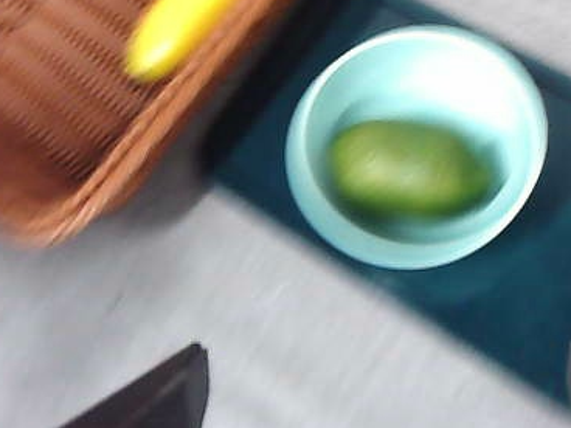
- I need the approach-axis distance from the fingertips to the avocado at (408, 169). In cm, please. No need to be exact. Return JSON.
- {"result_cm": 21}
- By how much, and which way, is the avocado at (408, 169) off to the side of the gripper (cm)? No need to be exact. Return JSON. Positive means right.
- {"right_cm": 1}
